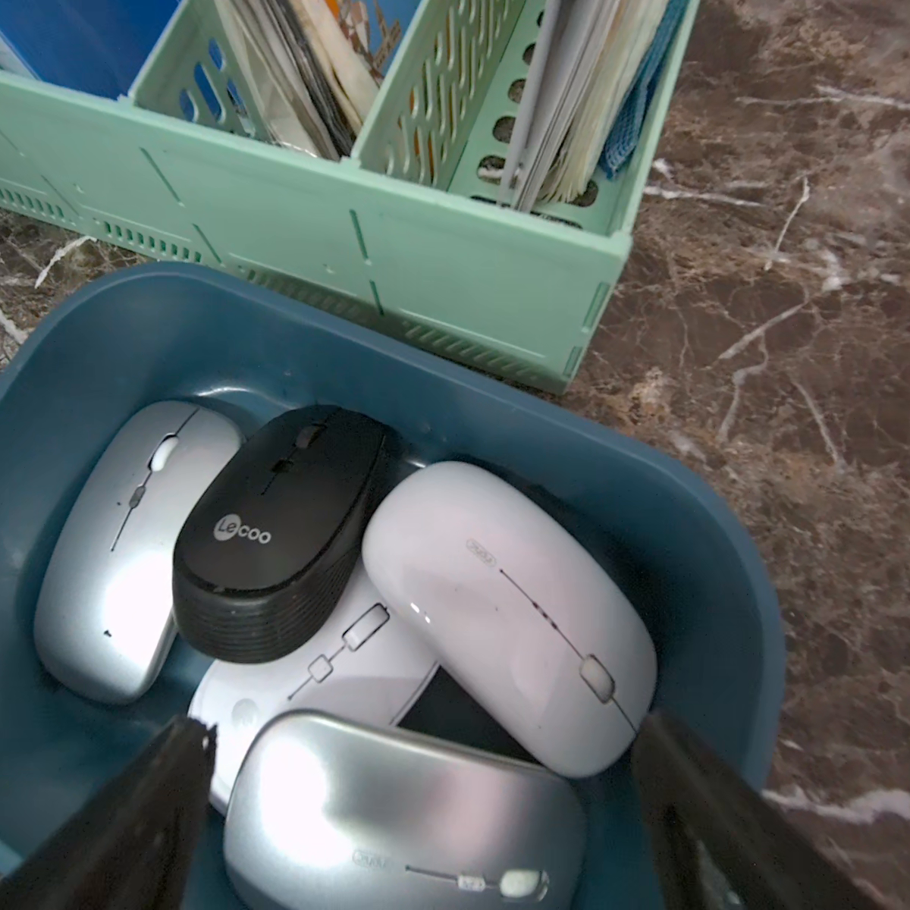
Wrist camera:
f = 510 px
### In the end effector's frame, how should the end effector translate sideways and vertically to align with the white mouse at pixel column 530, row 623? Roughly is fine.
Right: 3 cm; down: 3 cm

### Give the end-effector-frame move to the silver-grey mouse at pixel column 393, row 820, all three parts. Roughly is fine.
Left: 1 cm; down: 6 cm; forward: 2 cm

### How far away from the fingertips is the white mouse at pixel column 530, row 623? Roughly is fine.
7 cm

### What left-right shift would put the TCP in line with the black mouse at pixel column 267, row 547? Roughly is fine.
Left: 5 cm

